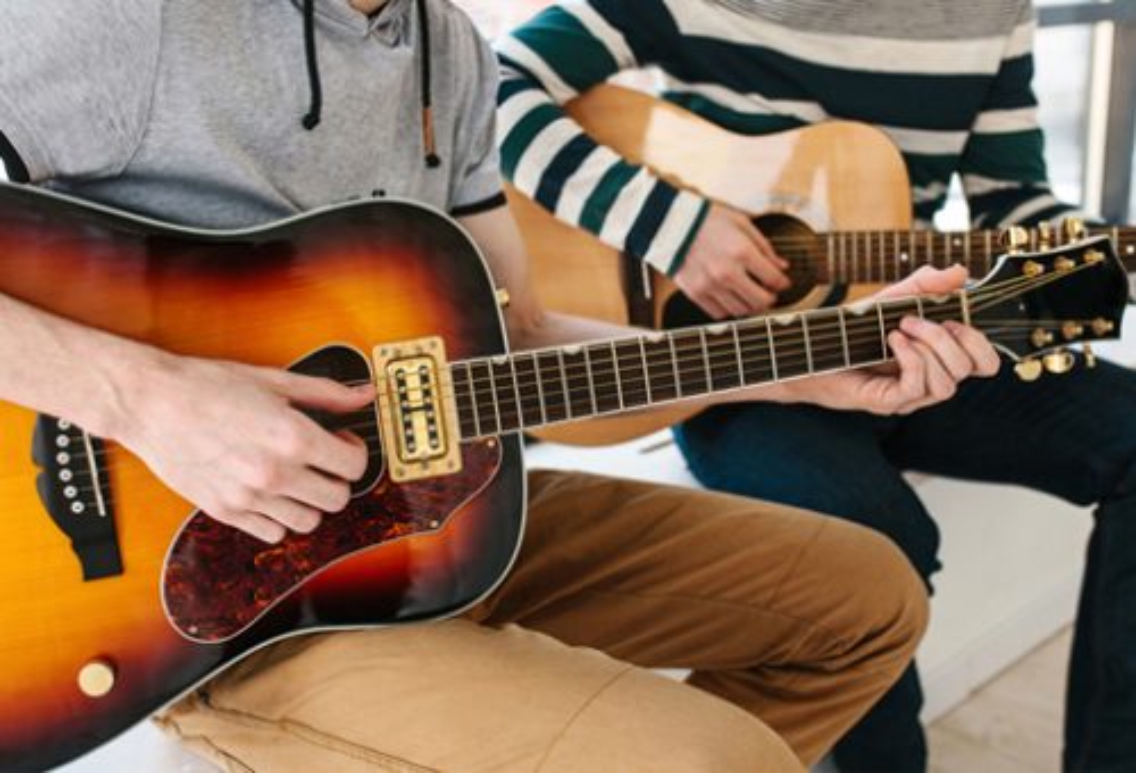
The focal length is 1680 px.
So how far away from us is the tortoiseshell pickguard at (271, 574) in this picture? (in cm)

approximately 108.8 centimetres

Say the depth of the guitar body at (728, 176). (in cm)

approximately 159.7 centimetres

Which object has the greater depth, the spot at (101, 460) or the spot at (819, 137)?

the spot at (819, 137)

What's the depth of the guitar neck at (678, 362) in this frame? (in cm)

approximately 116.8 centimetres

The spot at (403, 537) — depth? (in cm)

approximately 112.3 centimetres

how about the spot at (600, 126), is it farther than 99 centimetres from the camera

yes

